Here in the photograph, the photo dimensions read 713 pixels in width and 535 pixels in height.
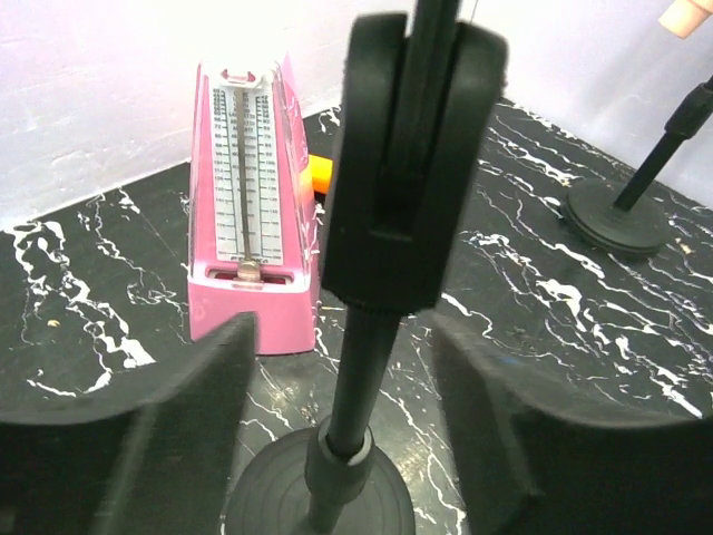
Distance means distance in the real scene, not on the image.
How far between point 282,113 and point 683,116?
1.164 feet

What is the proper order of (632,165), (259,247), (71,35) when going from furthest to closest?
(632,165) > (71,35) > (259,247)

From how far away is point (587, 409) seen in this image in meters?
0.07

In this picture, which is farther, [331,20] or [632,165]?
[632,165]

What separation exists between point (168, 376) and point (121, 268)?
31.3cm

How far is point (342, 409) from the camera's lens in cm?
11.4

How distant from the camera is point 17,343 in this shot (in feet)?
1.01

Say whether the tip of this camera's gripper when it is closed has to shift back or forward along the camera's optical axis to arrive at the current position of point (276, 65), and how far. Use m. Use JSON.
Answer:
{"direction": "forward", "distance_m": 0.061}

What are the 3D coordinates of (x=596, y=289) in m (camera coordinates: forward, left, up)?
(0.400, -0.229, -0.017)

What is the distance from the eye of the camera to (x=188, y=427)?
0.09 m

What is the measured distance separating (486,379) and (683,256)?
46.8cm

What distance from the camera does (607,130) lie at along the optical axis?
1.851 ft

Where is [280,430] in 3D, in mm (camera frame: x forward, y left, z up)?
(289, 45, -106)

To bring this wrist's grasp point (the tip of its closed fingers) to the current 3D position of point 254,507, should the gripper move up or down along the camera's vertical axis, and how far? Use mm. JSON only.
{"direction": "down", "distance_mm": 115}

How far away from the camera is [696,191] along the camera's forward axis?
1.682 feet

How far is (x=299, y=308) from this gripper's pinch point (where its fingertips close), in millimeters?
147

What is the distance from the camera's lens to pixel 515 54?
0.62 metres

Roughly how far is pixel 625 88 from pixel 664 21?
0.757 ft

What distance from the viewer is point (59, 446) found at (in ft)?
0.16

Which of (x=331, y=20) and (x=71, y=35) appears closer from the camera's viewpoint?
(x=71, y=35)

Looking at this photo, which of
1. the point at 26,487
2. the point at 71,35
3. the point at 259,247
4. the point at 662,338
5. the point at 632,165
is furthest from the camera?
the point at 632,165

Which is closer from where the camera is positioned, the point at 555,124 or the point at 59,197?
the point at 59,197

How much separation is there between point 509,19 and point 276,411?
61.2 centimetres

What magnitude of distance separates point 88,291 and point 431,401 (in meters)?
0.28

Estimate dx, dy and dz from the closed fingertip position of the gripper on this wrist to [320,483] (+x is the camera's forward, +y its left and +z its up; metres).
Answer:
(0.001, 0.008, -0.055)

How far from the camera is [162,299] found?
346 millimetres

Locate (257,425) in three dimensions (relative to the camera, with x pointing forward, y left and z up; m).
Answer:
(0.290, 0.060, -0.103)
